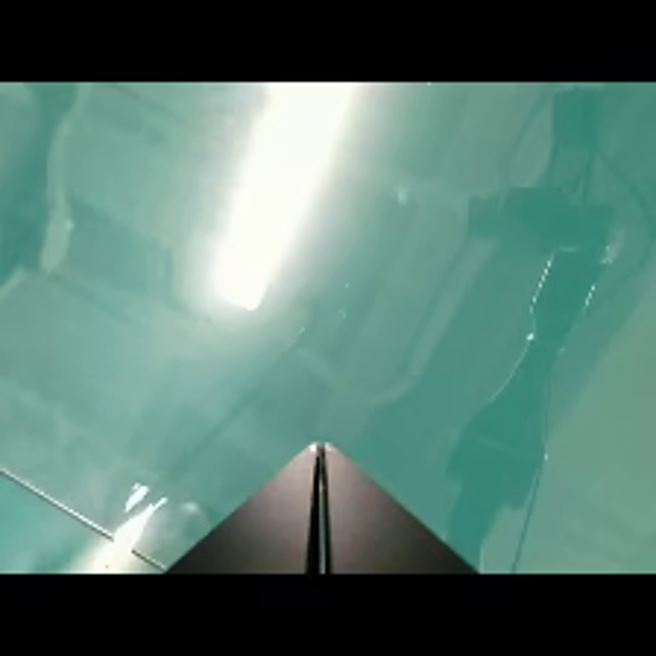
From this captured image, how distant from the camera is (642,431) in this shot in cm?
38.0

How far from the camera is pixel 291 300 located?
42.3 cm

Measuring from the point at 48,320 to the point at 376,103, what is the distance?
0.902 ft

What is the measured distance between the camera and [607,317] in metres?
0.367

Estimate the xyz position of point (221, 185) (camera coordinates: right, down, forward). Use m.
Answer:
(-0.039, -0.110, 0.414)

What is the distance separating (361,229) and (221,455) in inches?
7.36

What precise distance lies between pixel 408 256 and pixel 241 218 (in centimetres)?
10.6

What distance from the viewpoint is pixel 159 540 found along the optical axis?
511 millimetres

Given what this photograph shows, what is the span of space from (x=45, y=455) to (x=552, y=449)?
0.367 metres

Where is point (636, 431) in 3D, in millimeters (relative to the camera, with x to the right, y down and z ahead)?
(199, 38, 381)

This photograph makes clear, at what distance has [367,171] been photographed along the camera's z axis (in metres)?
0.383

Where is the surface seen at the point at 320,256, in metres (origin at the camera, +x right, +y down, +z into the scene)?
(0.022, -0.066, 0.408)

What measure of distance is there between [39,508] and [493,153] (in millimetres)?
427

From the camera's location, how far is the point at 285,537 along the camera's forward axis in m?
0.116

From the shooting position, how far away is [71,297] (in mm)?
475

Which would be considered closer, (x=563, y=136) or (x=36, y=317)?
(x=563, y=136)

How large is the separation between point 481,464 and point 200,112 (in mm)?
276

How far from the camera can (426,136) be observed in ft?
1.206

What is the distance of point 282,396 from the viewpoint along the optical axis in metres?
0.445
